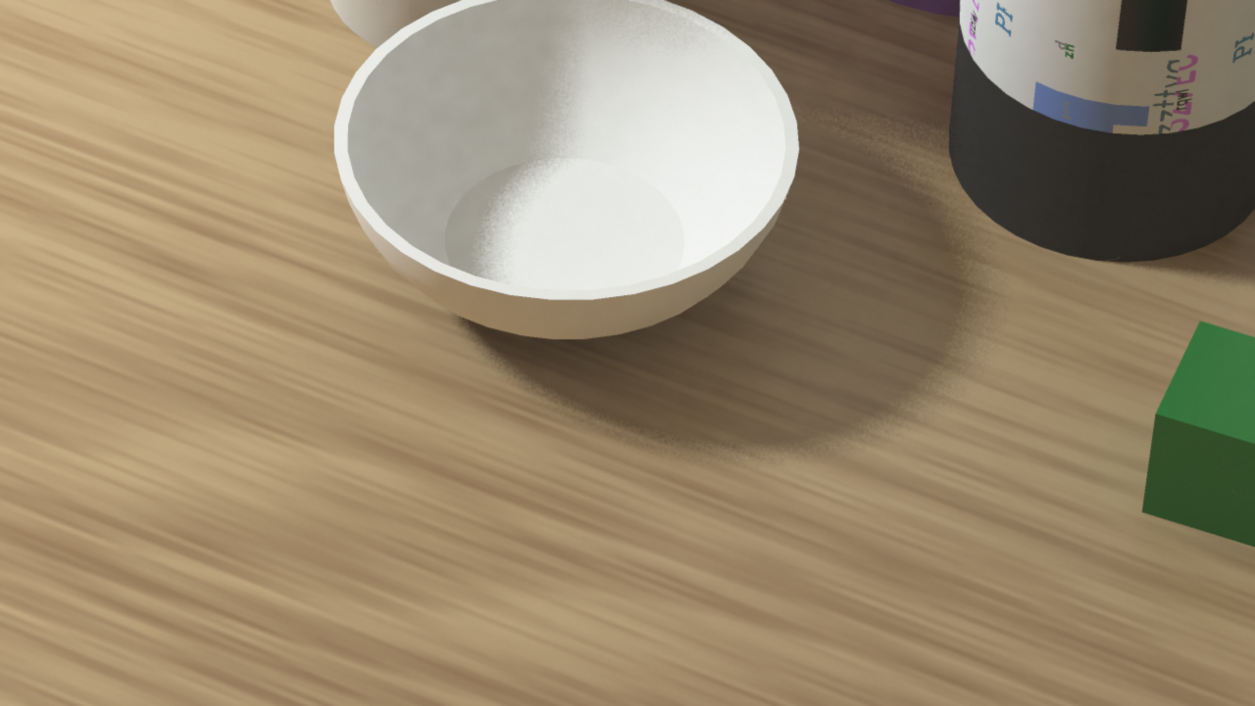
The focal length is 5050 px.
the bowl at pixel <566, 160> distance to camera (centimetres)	118
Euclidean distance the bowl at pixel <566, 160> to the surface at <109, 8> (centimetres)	12
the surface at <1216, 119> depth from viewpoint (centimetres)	114
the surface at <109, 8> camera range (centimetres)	122
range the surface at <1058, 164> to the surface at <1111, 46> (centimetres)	4
